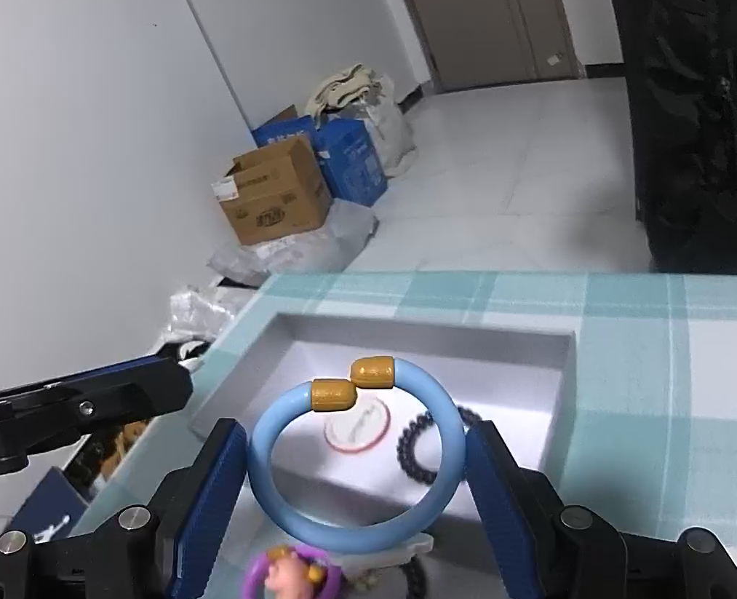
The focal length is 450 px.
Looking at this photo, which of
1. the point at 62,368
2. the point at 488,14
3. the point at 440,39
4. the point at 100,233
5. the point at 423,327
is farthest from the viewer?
the point at 440,39

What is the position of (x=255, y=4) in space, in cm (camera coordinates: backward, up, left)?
(-131.3, 105.6, 39.3)

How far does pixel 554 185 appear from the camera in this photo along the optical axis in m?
1.230

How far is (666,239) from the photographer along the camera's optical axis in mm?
402

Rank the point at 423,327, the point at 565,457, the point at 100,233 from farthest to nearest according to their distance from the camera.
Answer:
the point at 100,233 > the point at 423,327 > the point at 565,457

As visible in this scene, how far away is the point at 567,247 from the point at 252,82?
1112mm

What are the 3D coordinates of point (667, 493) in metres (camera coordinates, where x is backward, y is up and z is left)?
(-0.163, -0.090, -0.142)

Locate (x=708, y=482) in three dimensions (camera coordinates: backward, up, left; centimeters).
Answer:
(-15.5, -8.5, -16.4)

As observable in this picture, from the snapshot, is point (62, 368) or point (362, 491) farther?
point (62, 368)

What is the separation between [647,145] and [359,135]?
111.9 centimetres

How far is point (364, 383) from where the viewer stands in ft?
0.391

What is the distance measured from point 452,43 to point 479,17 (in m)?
0.233

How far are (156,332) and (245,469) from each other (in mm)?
1142

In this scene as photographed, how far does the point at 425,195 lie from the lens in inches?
56.28

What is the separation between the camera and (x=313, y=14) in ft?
5.195

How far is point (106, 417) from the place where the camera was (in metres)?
0.122

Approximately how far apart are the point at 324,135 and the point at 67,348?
94.9 centimetres

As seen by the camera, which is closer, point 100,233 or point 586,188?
point 100,233

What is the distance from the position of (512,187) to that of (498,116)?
2.400 ft

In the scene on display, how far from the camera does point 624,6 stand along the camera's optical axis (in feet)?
1.191

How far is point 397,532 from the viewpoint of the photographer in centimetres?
10.8

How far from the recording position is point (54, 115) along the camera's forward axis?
31.82 inches

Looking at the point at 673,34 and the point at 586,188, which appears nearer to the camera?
the point at 673,34
